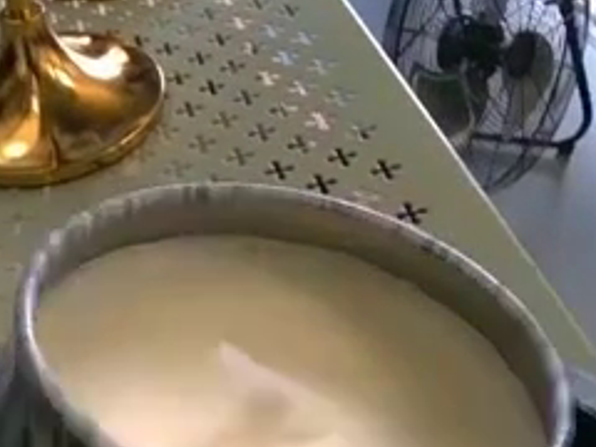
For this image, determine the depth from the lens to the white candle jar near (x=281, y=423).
8.9 centimetres
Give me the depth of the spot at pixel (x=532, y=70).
162.8 centimetres
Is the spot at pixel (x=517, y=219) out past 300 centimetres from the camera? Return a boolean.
false
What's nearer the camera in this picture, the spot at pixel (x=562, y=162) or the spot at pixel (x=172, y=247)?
the spot at pixel (x=172, y=247)
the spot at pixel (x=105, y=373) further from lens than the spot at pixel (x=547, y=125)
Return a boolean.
false
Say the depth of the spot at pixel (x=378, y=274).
10.9 centimetres
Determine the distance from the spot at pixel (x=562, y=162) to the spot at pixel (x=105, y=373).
182.5 centimetres
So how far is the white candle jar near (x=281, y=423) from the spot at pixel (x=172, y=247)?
2.9 centimetres
